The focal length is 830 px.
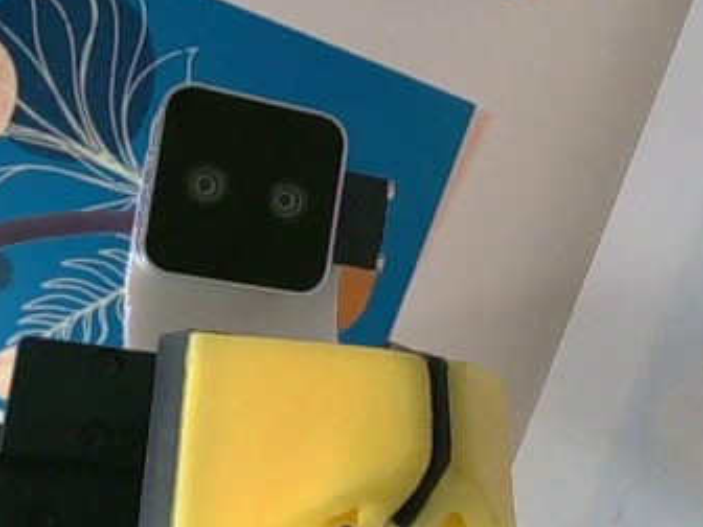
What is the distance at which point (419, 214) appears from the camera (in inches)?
30.54

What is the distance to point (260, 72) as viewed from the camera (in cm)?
75.7

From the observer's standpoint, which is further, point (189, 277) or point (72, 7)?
point (72, 7)

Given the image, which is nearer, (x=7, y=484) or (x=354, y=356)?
(x=354, y=356)

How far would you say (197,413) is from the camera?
0.346ft

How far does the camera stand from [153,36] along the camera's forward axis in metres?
0.75

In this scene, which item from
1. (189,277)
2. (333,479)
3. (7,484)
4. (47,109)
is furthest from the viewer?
(47,109)

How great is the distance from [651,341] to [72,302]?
1.627 ft

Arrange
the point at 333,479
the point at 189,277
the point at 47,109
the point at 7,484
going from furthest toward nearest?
1. the point at 47,109
2. the point at 189,277
3. the point at 7,484
4. the point at 333,479

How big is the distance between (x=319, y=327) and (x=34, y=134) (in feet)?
2.06

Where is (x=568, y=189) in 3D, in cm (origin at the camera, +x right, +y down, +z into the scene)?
(20.9, -7.1, 78.9)

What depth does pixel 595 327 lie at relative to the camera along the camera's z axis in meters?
0.65

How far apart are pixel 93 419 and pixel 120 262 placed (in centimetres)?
61.5

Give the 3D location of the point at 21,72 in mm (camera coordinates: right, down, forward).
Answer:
(-288, -167, 733)

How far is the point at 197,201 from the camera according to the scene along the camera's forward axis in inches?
6.97

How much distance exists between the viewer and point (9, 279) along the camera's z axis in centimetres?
74.1

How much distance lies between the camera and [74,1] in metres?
0.74

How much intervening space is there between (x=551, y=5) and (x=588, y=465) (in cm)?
44.1

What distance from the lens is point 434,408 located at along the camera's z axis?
0.10m

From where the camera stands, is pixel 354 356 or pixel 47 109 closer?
pixel 354 356

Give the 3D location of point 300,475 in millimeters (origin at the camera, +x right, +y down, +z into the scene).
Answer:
(-6, 25, 97)

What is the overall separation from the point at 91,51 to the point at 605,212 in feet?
1.64

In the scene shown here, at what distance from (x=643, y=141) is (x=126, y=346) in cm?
61.0
